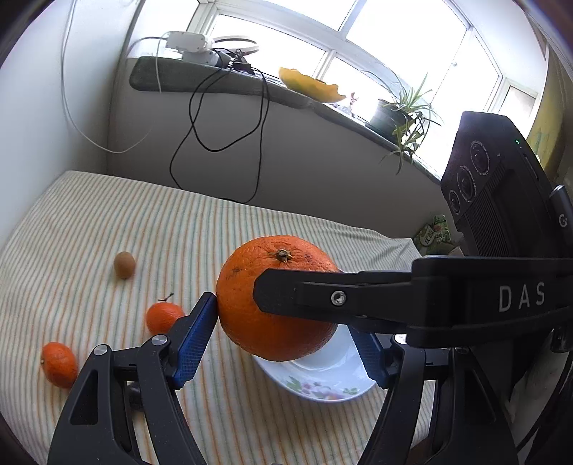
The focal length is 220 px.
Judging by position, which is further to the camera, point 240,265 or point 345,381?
point 345,381

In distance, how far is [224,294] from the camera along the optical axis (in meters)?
0.10

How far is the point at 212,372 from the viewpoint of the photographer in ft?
0.52

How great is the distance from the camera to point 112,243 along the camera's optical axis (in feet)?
0.65

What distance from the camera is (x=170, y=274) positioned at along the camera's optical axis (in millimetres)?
211

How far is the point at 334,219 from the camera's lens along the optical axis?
700 mm

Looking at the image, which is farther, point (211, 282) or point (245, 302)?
point (211, 282)

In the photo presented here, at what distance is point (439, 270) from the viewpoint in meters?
0.04

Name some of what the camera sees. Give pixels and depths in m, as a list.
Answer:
- potted plant [400,114]: 0.460 m
- small brown fruit [124,265]: 0.176 m

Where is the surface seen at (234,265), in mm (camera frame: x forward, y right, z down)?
(106, -24, 14)

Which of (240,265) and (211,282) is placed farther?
(211,282)

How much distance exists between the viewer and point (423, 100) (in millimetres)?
1092

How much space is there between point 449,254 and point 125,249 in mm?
999

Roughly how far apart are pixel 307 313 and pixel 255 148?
1.576 feet

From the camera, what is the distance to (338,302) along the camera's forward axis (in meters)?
0.06

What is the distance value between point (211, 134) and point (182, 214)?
25.1 cm

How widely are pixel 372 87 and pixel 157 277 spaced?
144.4cm

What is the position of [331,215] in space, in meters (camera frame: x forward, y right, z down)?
(0.682, 0.158, -0.068)
